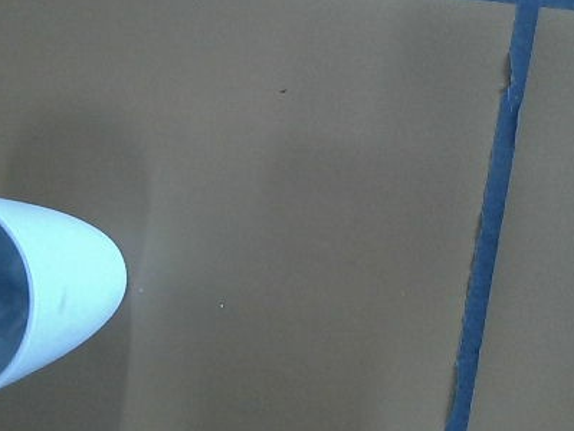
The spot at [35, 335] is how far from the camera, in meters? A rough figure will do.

0.24 m.

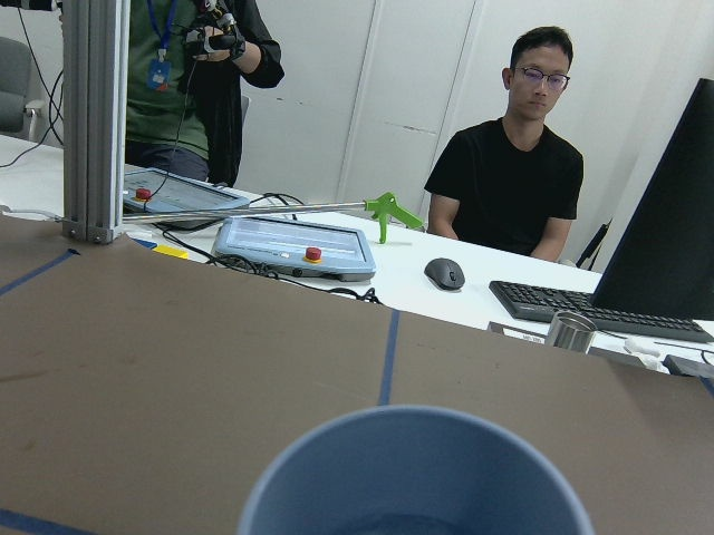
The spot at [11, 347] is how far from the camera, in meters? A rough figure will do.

0.44 m.

